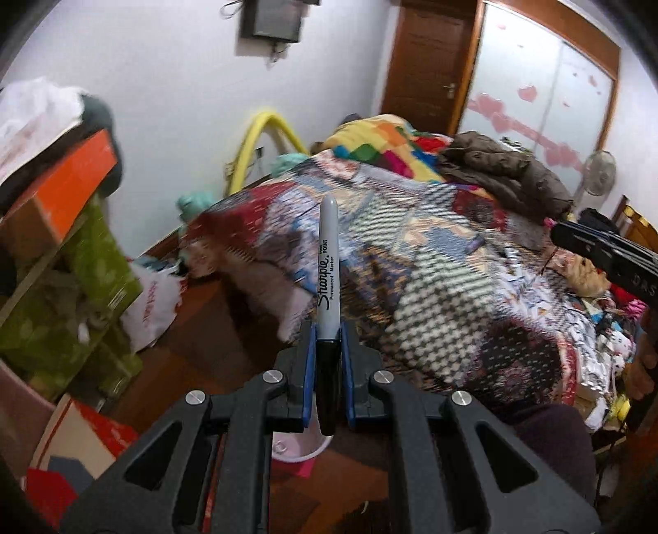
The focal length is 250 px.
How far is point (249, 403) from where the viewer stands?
0.06m

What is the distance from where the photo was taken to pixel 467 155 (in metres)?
0.79

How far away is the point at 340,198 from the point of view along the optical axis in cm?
59.7

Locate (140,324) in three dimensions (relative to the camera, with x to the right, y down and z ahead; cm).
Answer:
(-63.9, 20.3, 66.5)

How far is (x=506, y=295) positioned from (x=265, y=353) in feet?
2.36

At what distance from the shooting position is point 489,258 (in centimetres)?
53.4

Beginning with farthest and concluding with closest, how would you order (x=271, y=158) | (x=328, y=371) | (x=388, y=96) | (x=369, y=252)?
1. (x=388, y=96)
2. (x=271, y=158)
3. (x=369, y=252)
4. (x=328, y=371)

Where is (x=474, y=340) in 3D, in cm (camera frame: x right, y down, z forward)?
(28.7, 15.0, 42.3)

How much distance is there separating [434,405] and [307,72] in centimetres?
184.9

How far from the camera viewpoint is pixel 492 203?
68.8 centimetres

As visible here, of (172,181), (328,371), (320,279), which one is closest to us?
(328,371)

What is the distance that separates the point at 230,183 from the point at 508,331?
1372 millimetres

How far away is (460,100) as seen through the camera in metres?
1.69

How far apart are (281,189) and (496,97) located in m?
2.30

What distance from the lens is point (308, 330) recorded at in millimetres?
109

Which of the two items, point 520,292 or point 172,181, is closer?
point 520,292

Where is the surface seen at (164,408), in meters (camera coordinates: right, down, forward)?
(-0.515, 0.449, 0.571)

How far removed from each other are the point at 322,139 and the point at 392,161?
131.9 cm

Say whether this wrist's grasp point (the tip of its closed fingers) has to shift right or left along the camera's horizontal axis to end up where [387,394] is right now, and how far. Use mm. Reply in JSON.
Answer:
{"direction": "right", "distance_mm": 18}

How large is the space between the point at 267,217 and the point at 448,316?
40.5cm

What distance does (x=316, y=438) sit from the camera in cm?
56.8

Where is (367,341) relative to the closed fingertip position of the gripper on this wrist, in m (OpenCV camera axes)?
(0.075, 0.114, 0.342)

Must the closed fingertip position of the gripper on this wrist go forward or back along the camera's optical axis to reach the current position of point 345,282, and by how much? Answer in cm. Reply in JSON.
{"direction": "forward", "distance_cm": 33.1}

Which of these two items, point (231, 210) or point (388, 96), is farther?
point (388, 96)

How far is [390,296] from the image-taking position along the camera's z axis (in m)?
0.45

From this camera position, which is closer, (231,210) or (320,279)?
(320,279)

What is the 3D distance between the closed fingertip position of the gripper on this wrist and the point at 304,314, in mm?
329
